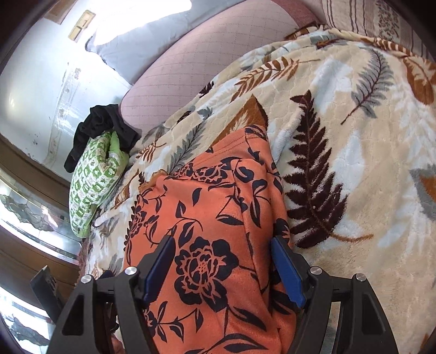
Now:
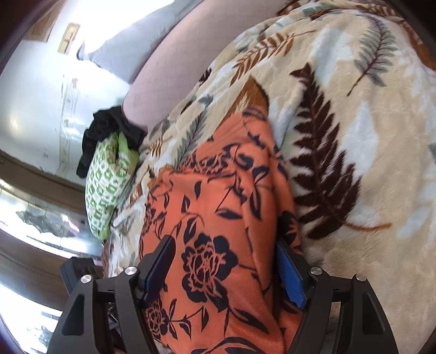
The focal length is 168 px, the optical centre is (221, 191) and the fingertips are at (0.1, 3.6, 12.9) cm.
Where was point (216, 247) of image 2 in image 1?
[215, 251]
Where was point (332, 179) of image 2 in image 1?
[322, 196]
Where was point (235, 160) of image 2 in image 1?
[236, 172]
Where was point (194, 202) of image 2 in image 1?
[190, 208]
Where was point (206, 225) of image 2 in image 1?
[205, 229]
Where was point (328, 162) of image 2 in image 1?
[319, 181]
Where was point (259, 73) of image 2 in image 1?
[261, 93]
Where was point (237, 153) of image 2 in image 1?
[237, 166]
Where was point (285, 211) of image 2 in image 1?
[280, 221]
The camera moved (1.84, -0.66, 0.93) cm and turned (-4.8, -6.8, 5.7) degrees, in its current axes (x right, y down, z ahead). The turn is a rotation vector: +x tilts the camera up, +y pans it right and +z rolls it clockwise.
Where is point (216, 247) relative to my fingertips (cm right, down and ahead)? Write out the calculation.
In image 1: (215, 251)
Lens distortion: small
With the camera's turn undone = (215, 251) rotated by (4.8, 6.8, -5.7) degrees = (240, 235)
Parallax in x = 240 - 216 = 24 px
Pixels from centre = 240 - 221 = 19 px
Depth = (focal length * move right - pixels from centre * move ahead) / parallax = (168 * 1.84 - 19 * 0.93) / 24 = (309.12 - 17.67) / 24 = 291.45 / 24 = 12.1 cm
Right of the camera: about -0.3 cm
Down from the camera: about 4.2 cm
From the fingertips = (right, down, depth) - fingertips = (-0.3, 4.2, 12.1) - (0.1, 3.6, 12.9) = (-0.4, 0.6, -0.8) cm
If I closed now, would that point be between the fingertips? yes
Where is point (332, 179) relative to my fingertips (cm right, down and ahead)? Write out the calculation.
In image 1: (322, 196)
Lens distortion: too large to triangulate
Depth by eye: about 11.5 cm
Right of the camera: about 9.1 cm
Down from the camera: about -1.0 cm
From the fingertips = (right, down, depth) - fingertips = (9.1, -1.0, 11.5) - (0.1, 3.6, 12.9) = (9.0, -4.6, -1.4) cm
If I closed now, would that point be between the fingertips? no
